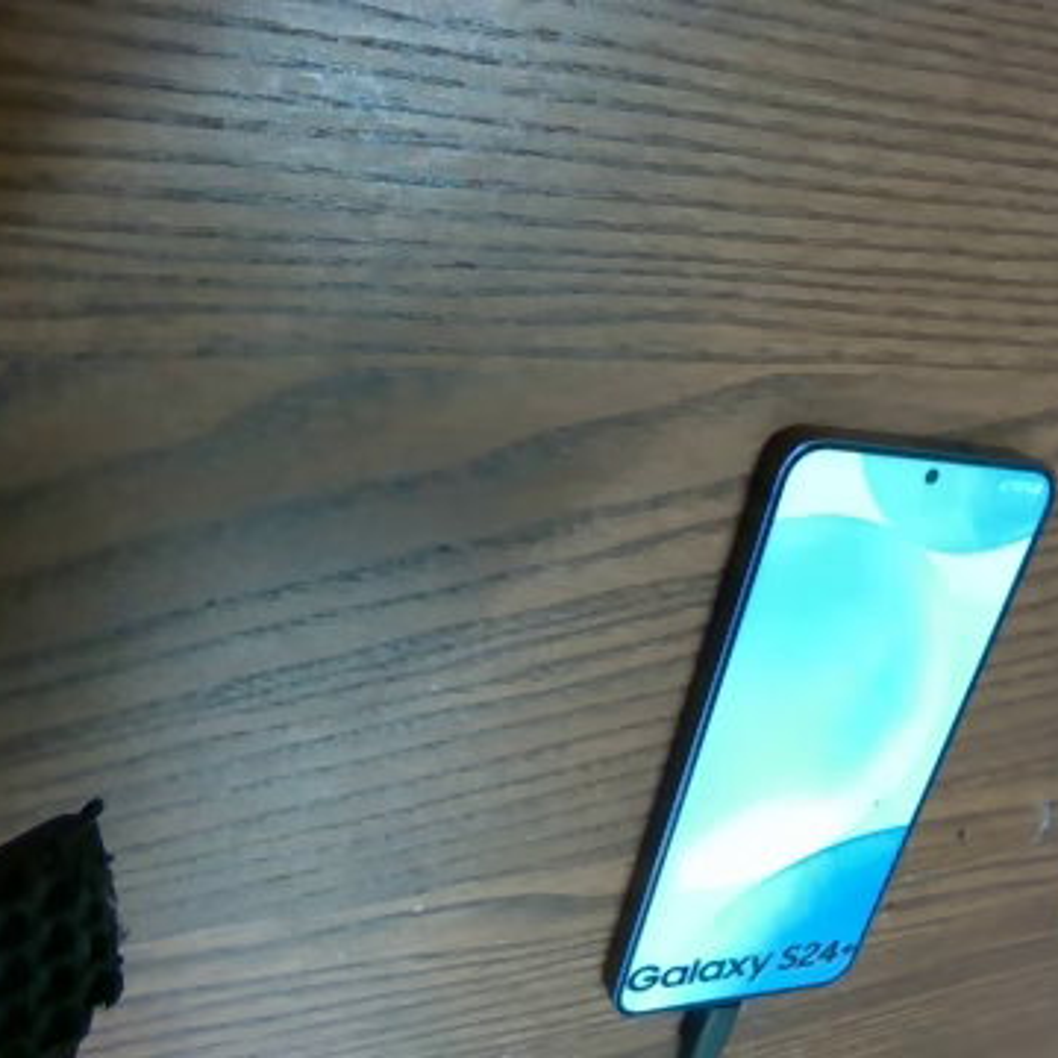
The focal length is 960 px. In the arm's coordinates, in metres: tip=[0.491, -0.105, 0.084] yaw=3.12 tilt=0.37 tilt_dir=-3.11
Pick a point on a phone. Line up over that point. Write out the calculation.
Phone: at (889, 530)
Where the gripper would land: (391, 520)
Error right in the picture ≈ 0.103 m
Error up in the picture ≈ -0.014 m
Picture right, in the arm's axes = (cos(yaw), sin(yaw)) = (cos(3.12), sin(3.12)) = (-1.000, 0.022)
Picture up, in the arm's axes = (-sin(yaw), cos(yaw)) = (-0.022, -1.000)
Move = error right × picture right + error up × picture up = 0.103 × (-1.000, 0.022) + (-0.014) × (-0.022, -1.000) = (-0.103, 0.016) m
Goal = tip + move = (0.491, -0.105) + (-0.103, 0.016) = (0.388, -0.089) m
Distance to move = √((-0.103)² + 0.016²) = 0.104 m
Lined up already (within 0.02 m)? 0.104 ≥ 0.02, so no
